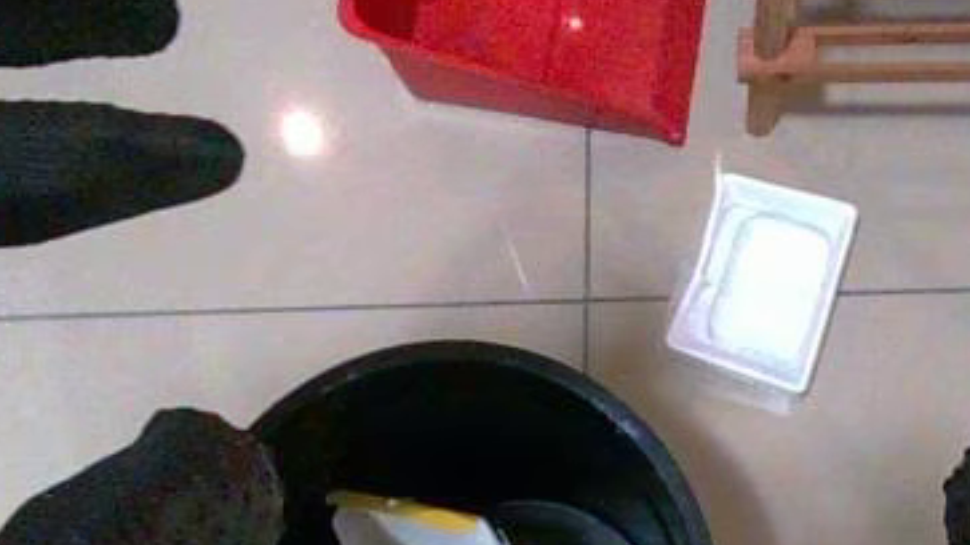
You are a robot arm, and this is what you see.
<question>Should a centred tool travel away from or towards the right side of the frame to grab the small white plastic tray at column 765, row 281? Format: JSON</question>
<answer>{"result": "towards"}</answer>
<question>Which way, right or left, should you tell someone standing behind the camera and facing the same way to turn so the small white plastic tray at column 765, row 281 is straight ahead? Format: JSON</question>
<answer>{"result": "right"}</answer>
